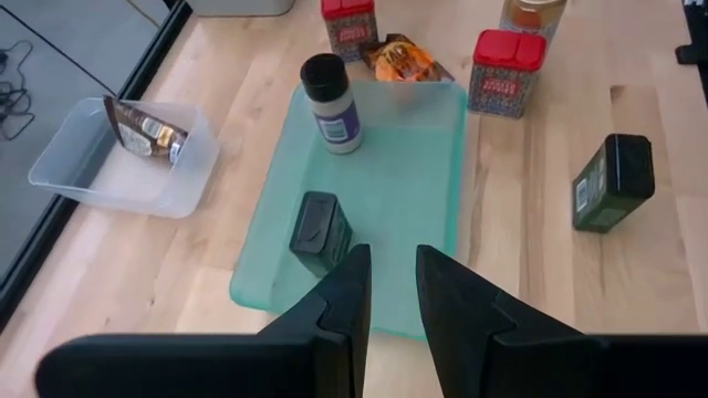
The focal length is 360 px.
Robot self-check: advance 4in in gripper direction; still short of the black lid at (323,72)?
Yes.
Report the horizontal and vertical correction that brings the gripper in line with the black lid at (323,72).
Left: 1.7in, up: 2.2in.
